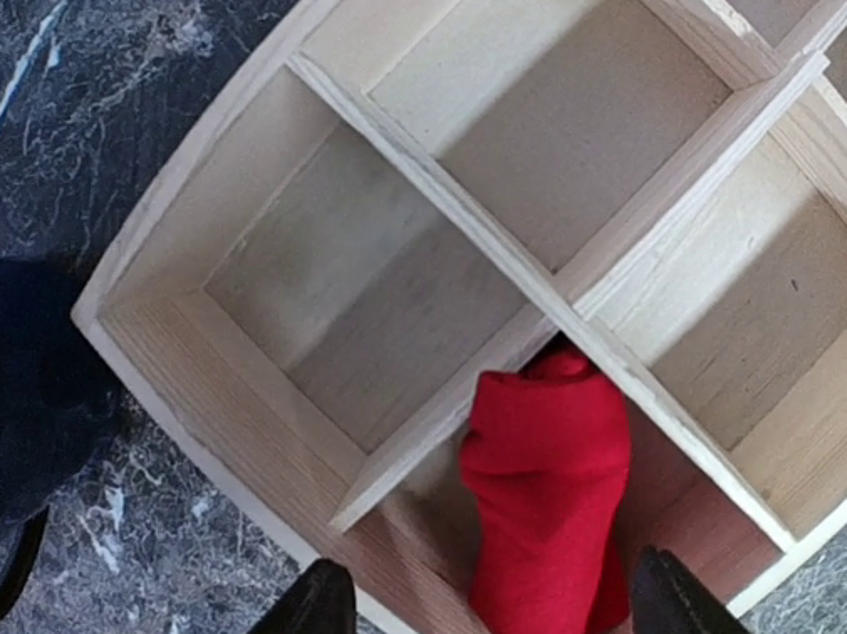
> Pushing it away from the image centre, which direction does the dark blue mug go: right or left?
Left.
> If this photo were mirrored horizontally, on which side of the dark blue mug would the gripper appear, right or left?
Left.
